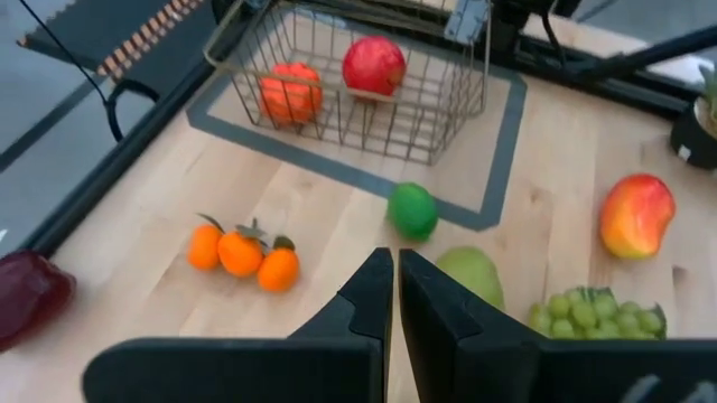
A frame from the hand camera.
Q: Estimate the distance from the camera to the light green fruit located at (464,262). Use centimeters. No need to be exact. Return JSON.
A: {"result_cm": 32}
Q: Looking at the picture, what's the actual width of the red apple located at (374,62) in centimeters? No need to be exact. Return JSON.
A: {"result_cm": 8}
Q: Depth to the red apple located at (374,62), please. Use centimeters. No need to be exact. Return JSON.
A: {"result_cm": 45}
